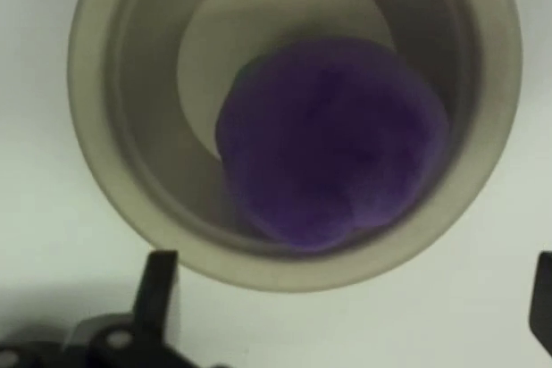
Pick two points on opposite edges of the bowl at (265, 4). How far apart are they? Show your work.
Physical size ≈ 15.6 cm
Edges: (69, 80), (519, 80)
Size in pixels = 519 - 69 = 450 px
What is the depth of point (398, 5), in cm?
24.4
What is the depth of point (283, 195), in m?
0.191
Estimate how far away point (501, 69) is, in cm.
22.0
